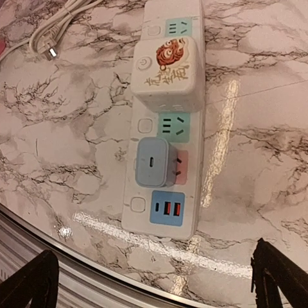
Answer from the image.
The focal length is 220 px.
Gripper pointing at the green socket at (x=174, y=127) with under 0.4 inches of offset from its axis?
no
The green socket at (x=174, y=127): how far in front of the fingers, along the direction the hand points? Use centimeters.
~15.2 centimeters
